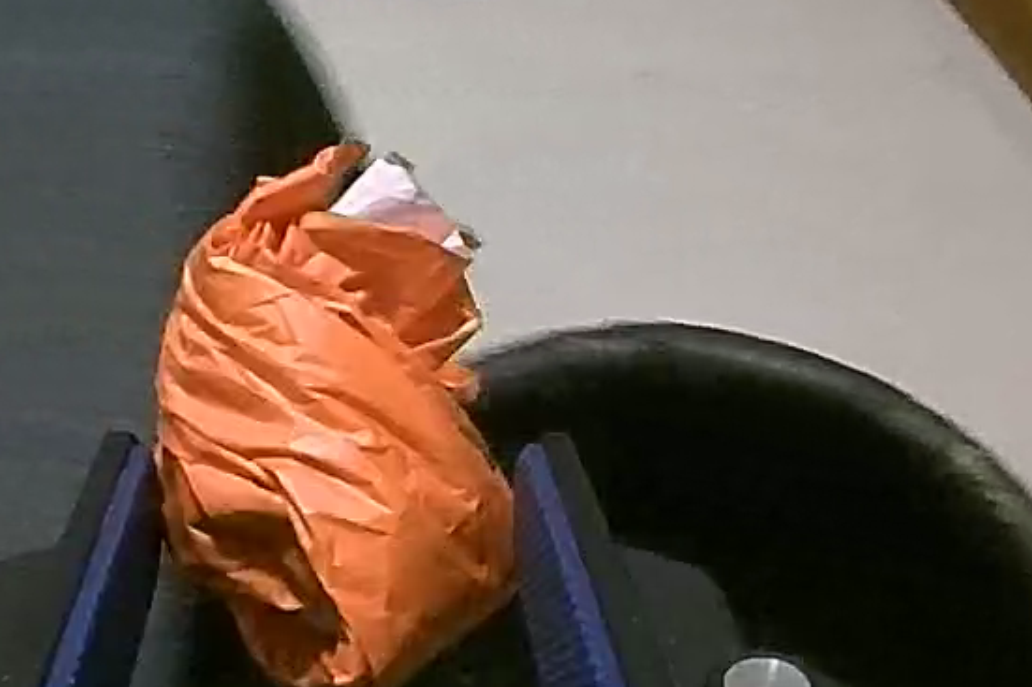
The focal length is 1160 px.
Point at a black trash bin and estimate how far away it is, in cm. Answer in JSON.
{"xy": [958, 628], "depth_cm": 28.2}
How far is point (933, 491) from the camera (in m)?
0.288
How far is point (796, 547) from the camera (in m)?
0.324
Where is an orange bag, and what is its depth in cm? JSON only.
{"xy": [334, 493], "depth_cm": 10.2}
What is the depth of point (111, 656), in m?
0.090
